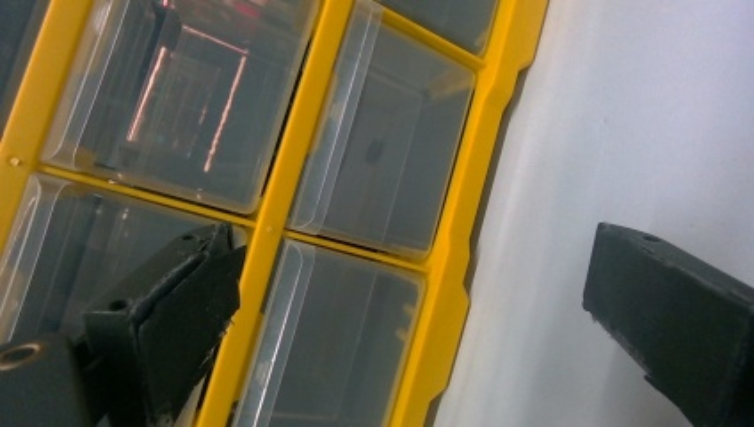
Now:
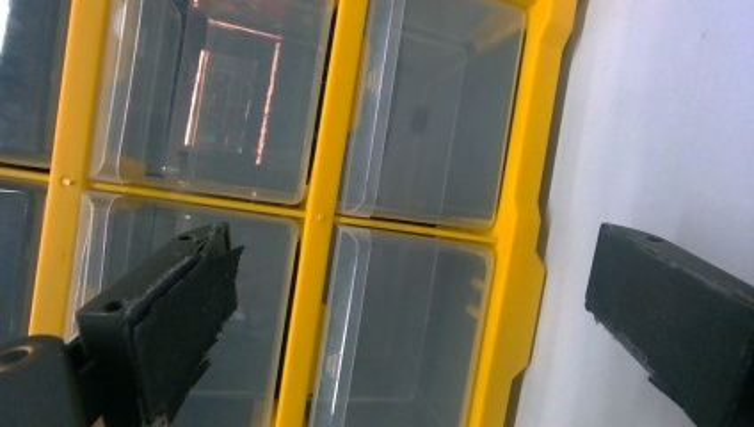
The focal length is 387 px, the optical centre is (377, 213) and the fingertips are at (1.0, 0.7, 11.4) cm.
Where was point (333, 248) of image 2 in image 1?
[278, 259]
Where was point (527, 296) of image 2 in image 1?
[451, 324]
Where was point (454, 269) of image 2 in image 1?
[389, 293]
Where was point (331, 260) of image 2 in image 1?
[275, 271]
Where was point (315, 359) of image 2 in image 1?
[245, 367]
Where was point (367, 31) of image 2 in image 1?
[336, 66]
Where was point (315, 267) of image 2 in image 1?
[258, 276]
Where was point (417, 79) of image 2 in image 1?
[376, 115]
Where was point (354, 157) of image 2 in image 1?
[309, 178]
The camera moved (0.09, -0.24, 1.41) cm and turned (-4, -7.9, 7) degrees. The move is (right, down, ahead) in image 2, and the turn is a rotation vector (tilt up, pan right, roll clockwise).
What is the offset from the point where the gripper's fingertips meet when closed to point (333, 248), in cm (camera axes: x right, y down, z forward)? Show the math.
Same point in image 1: (278, 259)
Lens distortion: small
With the camera's turn undone = (278, 259) rotated by (4, 7.9, -7) degrees = (338, 239)
Shift in y = 239 - 248 = -9 px, too small to triangulate
Depth ≈ 17.1 cm
Right of the camera = (x - centre x) * depth / focal length = (333 - 377) * 17.1 / 387 = -1.9 cm
Down from the camera = (y - centre y) * depth / focal length = (248 - 213) * 17.1 / 387 = 1.5 cm
From the fingertips = (right, down, depth) - fingertips = (-1.9, 1.5, 17.1) - (1.0, 0.7, 11.4) = (-2.9, 0.8, 5.7) cm
Between the fingers? no
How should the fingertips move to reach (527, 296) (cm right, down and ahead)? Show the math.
Same point in image 1: (451, 324)
Lens distortion: small
With the camera's turn undone = (451, 324) rotated by (4, 7.9, -7) degrees = (518, 286)
Shift in y = 286 - 296 = -10 px
Pixels from centre = 286 - 213 = 73 px
Depth = (focal length * move down - pixels from centre * move ahead) / shift = (387 * (-0.24) - 73 * 1.41) / (-10) = (-92.88 - 102.93) / (-10) = -195.81 / (-10) = 19.6 cm
Right of the camera = (x - centre x) * depth / focal length = (527 - 377) * 19.6 / 387 = 7.6 cm
Down from the camera = (y - centre y) * depth / focal length = (296 - 213) * 19.6 / 387 = 4.2 cm
From the fingertips = (right, down, depth) - fingertips = (7.6, 4.2, 19.6) - (1.0, 0.7, 11.4) = (6.6, 3.5, 8.2) cm
Between the fingers? no
